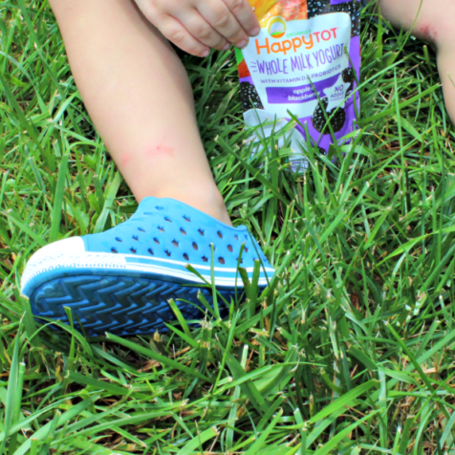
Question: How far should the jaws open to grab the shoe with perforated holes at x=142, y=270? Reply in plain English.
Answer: Probably around 7.4 cm.

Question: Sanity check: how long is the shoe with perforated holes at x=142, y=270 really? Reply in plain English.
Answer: I'd guess 13.9 cm.

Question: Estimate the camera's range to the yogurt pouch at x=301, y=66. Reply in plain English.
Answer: That's 66.7 cm.

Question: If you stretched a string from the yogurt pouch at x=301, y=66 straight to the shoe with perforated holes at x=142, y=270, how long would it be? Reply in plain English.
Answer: About 18.9 cm apart.

